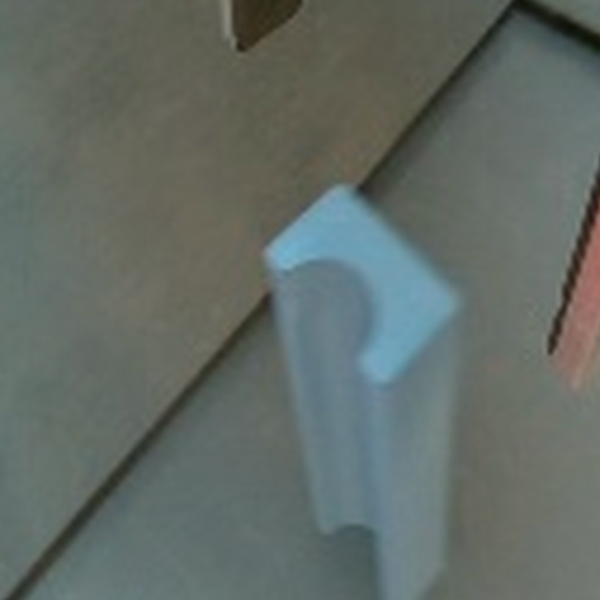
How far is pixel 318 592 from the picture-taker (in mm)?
231

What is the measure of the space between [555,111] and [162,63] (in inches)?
6.71

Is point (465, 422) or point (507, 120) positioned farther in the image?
point (507, 120)

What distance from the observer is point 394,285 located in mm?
157

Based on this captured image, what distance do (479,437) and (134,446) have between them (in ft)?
0.39

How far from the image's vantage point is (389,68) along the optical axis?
1.022 ft

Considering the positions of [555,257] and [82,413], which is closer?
[82,413]

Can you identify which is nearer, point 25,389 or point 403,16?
point 25,389

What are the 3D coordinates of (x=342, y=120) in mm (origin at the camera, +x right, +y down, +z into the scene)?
(18, -54, 300)

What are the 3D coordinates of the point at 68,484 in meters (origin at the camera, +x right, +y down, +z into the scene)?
(-0.074, 0.045, 0.245)

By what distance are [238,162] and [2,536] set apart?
0.12m

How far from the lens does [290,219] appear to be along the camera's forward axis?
0.29m

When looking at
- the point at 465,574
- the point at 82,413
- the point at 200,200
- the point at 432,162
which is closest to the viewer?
the point at 465,574

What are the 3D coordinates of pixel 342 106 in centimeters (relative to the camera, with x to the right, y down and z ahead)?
(1.8, -5.9, 30.0)

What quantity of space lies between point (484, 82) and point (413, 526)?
0.634 feet

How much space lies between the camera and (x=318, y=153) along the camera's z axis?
29.4cm

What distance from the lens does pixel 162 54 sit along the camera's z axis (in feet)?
0.87

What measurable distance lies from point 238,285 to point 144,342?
0.04m

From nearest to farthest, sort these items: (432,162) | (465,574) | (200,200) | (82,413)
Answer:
1. (465,574)
2. (82,413)
3. (200,200)
4. (432,162)

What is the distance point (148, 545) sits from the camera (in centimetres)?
24.7

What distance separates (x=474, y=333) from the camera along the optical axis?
0.27 meters

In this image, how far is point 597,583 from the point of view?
0.22 m
